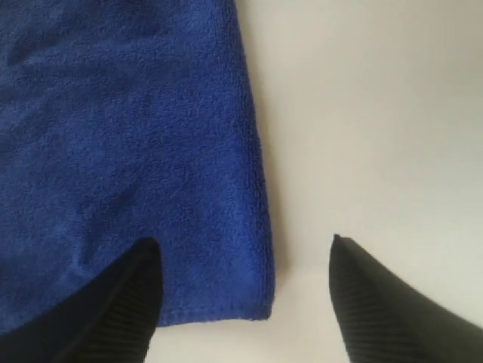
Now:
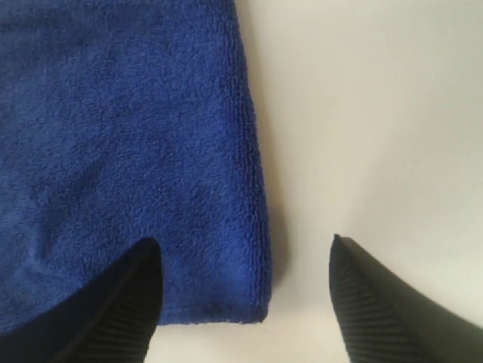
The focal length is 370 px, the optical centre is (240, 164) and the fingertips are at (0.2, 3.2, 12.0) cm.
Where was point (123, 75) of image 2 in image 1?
[156, 115]
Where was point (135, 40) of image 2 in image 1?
[167, 87]
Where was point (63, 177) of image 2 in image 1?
[105, 196]
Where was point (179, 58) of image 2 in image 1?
[202, 103]
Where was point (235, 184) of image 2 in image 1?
[245, 205]
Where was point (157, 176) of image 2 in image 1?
[181, 197]
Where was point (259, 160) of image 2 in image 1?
[265, 186]
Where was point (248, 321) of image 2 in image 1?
[256, 317]
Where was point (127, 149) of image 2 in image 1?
[158, 174]
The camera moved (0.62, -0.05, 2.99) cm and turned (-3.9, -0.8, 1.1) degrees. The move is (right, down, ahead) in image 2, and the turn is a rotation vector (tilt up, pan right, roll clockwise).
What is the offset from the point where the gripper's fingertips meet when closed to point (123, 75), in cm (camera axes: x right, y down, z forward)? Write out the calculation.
Match in image 1: (156, 115)
Lens distortion: small
Corrected for the turn = (156, 115) rotated by (3.9, 0.8, -1.1) degrees = (159, 91)
Parallax in x = 159 - 123 = 36 px
Pixels from centre = 159 - 240 = -81 px
Depth = (focal length * move right - pixels from centre * move ahead) / parallax = (370 * 0.62 - (-81) * 2.99) / 36 = (229.4 - (-242.19)) / 36 = 471.59 / 36 = 13.1 cm
Right of the camera = (x - centre x) * depth / focal length = (123 - 240) * 13.1 / 370 = -4.1 cm
Down from the camera = (y - centre y) * depth / focal length = (75 - 164) * 13.1 / 370 = -3.2 cm
From the fingertips = (right, down, depth) - fingertips = (-4.1, -3.2, 13.1) - (0.2, 3.2, 12.0) = (-4.3, -6.4, 1.1) cm
Between the fingers? no
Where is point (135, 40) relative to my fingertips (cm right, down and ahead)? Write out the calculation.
Match in image 1: (167, 87)
Lens distortion: small
Corrected for the turn = (167, 87) rotated by (3.9, 0.8, -1.1) degrees = (169, 62)
Parallax in x = 169 - 135 = 34 px
Pixels from centre = 169 - 240 = -71 px
Depth = (focal length * move right - pixels from centre * move ahead) / parallax = (370 * 0.62 - (-71) * 2.99) / 34 = (229.4 - (-212.29)) / 34 = 441.69 / 34 = 13.0 cm
Right of the camera = (x - centre x) * depth / focal length = (135 - 240) * 13.0 / 370 = -3.7 cm
Down from the camera = (y - centre y) * depth / focal length = (40 - 164) * 13.0 / 370 = -4.4 cm
From the fingertips = (right, down, depth) - fingertips = (-3.7, -4.4, 13.0) - (0.2, 3.2, 12.0) = (-3.9, -7.6, 1.0) cm
Between the fingers? no
